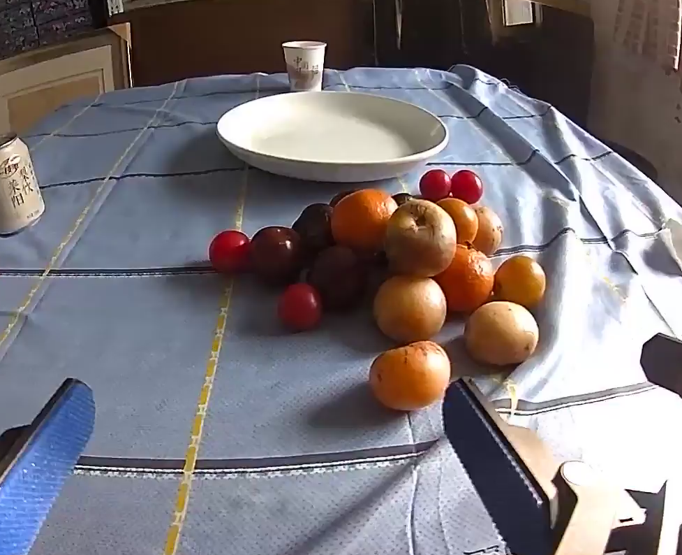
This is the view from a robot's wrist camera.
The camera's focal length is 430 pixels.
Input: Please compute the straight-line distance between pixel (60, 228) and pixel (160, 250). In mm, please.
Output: 122
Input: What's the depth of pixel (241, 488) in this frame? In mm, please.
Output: 160
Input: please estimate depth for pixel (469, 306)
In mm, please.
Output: 260
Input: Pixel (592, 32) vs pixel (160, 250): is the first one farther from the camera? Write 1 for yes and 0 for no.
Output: 1
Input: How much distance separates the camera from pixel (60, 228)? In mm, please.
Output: 334
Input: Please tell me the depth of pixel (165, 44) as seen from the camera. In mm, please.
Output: 1231
